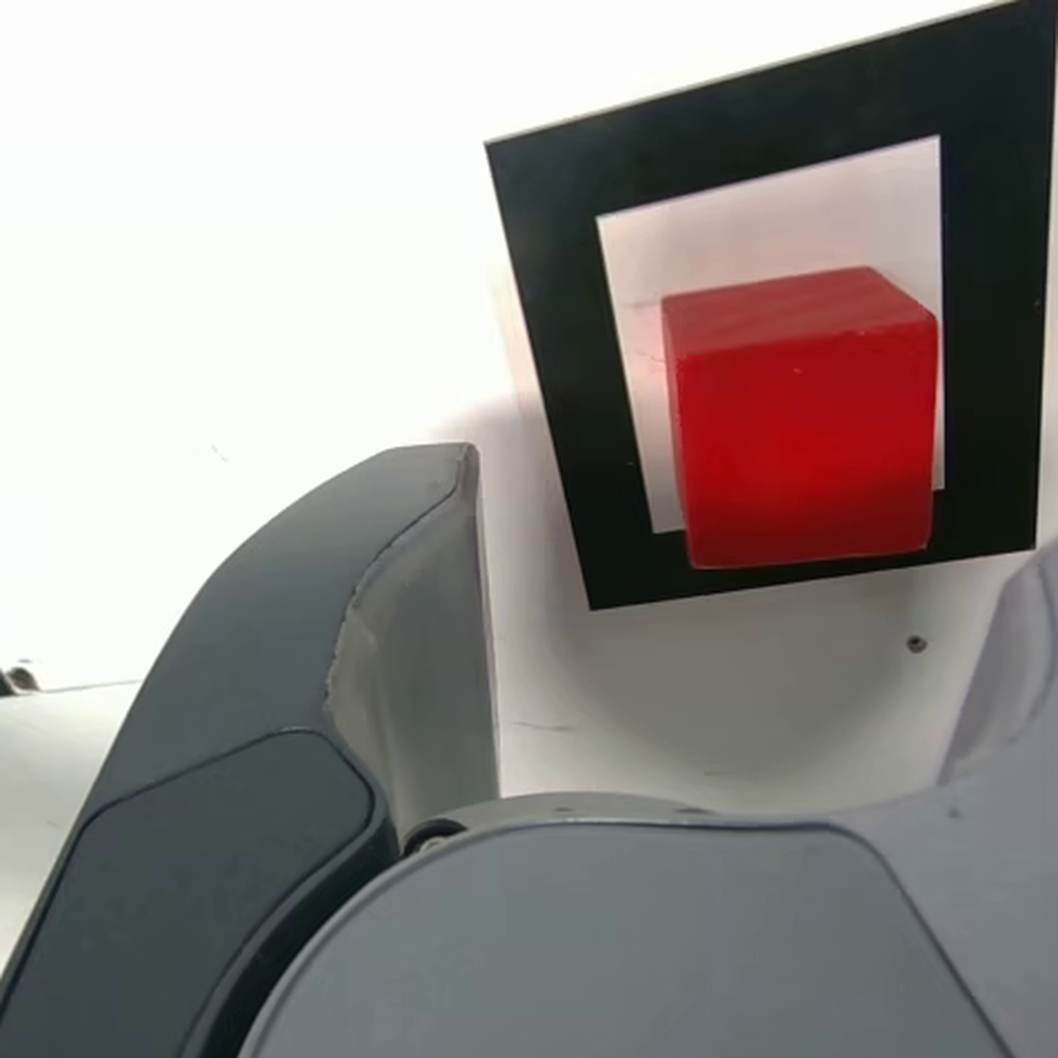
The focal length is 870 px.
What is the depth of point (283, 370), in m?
0.19
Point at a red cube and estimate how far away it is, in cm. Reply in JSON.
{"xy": [801, 376], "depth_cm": 13.7}
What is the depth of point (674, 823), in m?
0.06
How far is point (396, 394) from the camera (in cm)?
19.0
